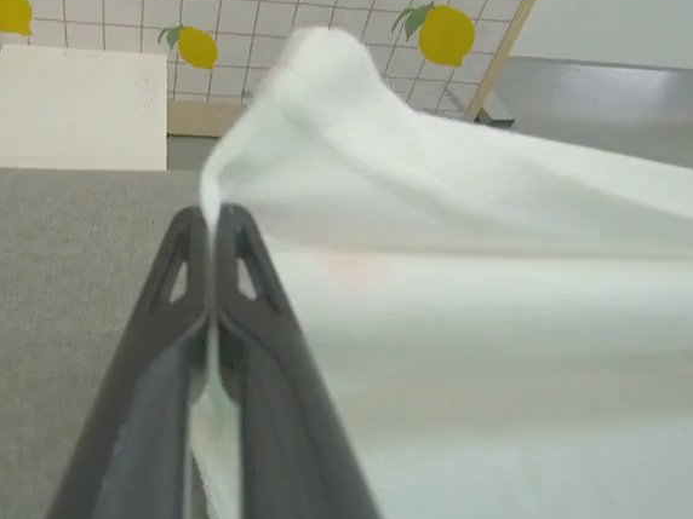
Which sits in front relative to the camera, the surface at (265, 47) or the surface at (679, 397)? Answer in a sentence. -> That would be the surface at (679, 397).
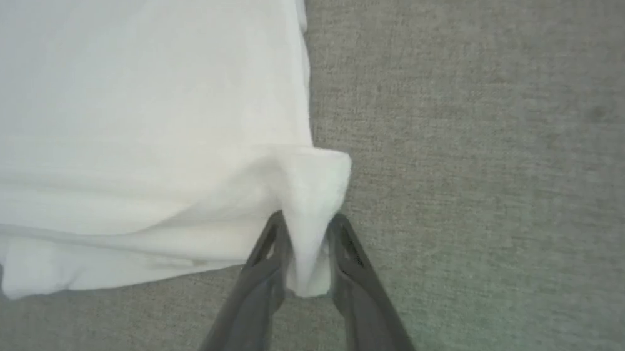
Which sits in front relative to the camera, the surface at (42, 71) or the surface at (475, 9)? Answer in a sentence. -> That would be the surface at (475, 9).
